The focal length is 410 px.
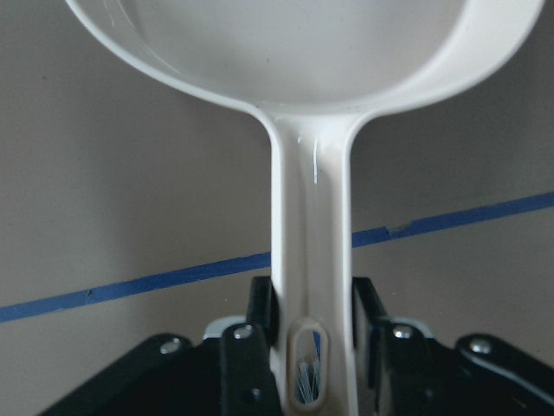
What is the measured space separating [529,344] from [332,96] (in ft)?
0.74

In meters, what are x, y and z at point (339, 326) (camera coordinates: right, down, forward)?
(0.020, 0.044, 0.150)

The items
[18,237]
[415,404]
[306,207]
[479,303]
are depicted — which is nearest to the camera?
[415,404]

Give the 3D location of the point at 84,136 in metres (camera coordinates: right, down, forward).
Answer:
(-0.117, -0.041, 0.238)

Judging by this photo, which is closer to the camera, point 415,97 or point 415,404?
point 415,404

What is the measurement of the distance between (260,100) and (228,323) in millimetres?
144

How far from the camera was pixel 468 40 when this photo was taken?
21.0 cm

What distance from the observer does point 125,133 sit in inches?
9.41

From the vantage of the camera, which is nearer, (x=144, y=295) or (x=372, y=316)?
(x=372, y=316)

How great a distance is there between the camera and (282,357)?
0.478ft

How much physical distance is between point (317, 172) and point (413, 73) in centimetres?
10.5

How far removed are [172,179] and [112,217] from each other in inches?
1.71

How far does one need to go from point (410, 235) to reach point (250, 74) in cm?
14.3

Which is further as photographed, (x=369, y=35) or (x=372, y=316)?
(x=369, y=35)

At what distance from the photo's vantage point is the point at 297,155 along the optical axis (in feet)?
0.54

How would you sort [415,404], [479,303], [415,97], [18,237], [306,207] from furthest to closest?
[479,303] > [18,237] > [415,97] > [306,207] > [415,404]

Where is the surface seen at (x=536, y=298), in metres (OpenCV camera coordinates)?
(0.174, 0.064, 0.279)

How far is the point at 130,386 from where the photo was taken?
0.293ft

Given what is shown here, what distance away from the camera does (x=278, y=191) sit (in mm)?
154

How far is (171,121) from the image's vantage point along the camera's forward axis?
240 millimetres

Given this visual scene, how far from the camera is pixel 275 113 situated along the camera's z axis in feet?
0.54

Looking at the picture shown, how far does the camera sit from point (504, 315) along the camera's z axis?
280 millimetres

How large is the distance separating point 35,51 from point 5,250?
0.12 m
